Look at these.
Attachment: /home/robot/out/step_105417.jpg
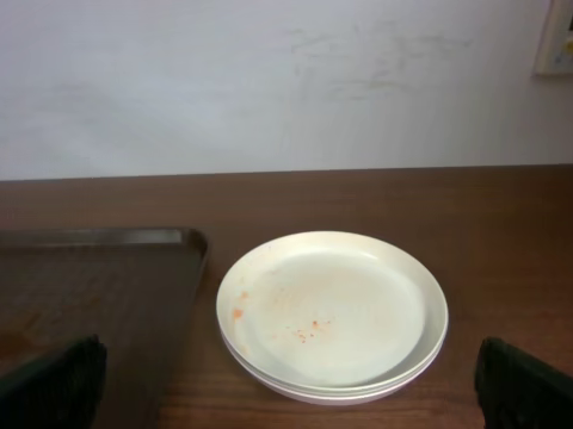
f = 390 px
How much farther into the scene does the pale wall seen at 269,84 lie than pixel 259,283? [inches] 8.1 inches
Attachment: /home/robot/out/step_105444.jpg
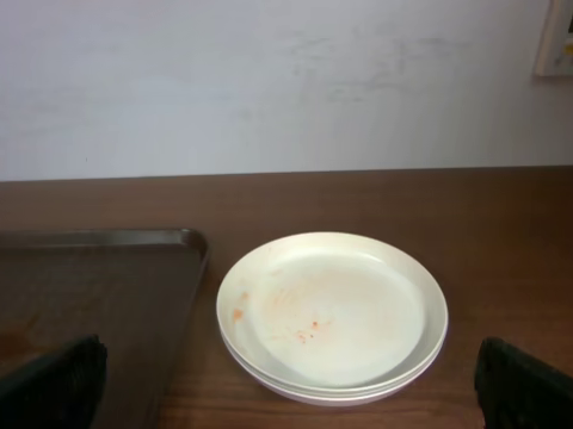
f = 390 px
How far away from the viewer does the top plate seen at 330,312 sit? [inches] 13.1 inches
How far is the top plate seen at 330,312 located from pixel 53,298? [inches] 10.6 inches
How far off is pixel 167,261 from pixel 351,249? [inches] 7.8 inches
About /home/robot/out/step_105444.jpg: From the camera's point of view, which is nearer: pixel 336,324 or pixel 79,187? Pixel 336,324
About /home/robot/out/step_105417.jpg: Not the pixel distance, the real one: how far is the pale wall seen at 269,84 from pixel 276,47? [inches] 2.0 inches
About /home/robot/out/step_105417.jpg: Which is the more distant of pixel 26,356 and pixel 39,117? Pixel 39,117
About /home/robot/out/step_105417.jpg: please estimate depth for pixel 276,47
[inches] 21.3 inches
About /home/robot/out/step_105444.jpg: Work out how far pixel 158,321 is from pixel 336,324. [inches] 6.2 inches
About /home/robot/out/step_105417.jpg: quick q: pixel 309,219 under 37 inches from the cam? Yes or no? Yes
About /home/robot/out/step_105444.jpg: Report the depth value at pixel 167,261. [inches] 16.7 inches
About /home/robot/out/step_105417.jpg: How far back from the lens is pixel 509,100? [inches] 22.4 inches
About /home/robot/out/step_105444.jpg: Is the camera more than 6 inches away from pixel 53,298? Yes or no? Yes
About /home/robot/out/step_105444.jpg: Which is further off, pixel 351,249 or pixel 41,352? Pixel 351,249
